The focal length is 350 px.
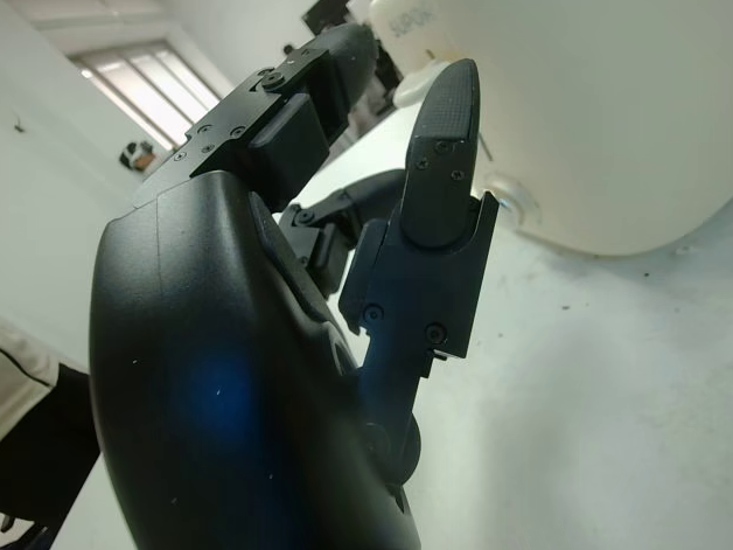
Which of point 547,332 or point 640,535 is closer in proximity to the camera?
point 640,535

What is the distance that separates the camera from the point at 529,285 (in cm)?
16.5

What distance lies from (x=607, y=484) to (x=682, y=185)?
101 millimetres

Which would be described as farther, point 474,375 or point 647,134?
point 474,375

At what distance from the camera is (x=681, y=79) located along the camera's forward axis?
102 millimetres

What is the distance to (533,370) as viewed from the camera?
138 mm

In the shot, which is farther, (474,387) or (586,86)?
(474,387)

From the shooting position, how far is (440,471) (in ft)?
0.447

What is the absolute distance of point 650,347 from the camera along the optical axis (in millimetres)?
118

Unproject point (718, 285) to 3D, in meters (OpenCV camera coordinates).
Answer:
(0.117, 0.004, 0.116)

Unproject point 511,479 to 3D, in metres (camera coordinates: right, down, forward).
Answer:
(0.049, 0.069, 0.120)

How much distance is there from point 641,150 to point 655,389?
0.076m

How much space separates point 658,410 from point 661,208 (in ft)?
0.225

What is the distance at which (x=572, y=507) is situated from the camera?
0.105 metres

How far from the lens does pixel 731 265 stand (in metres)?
0.117

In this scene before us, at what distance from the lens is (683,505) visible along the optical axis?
90 millimetres

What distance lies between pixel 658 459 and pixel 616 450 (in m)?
0.010

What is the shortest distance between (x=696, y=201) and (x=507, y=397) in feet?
0.319

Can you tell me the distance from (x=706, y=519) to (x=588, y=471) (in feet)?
0.094

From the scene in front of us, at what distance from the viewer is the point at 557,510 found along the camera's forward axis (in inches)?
4.20

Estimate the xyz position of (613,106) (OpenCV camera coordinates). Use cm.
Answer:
(7.6, -5.2, 10.6)
